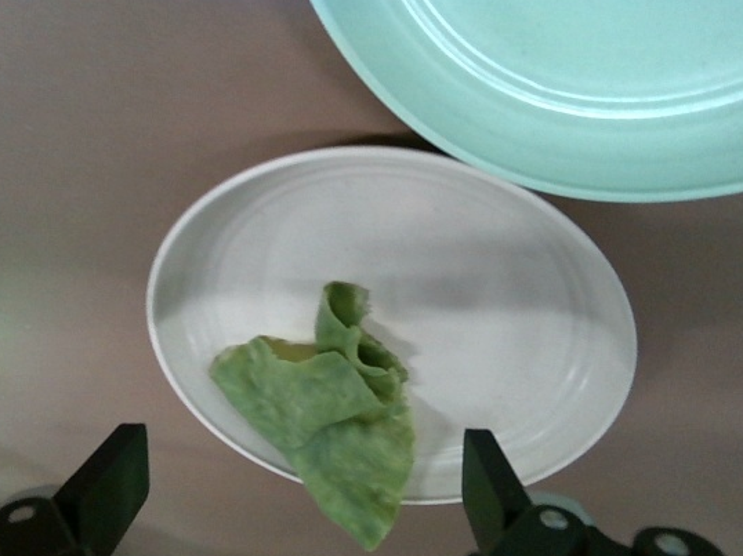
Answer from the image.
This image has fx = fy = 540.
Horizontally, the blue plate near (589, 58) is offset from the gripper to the right.
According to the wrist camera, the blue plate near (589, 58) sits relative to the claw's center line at twelve centimetres up.
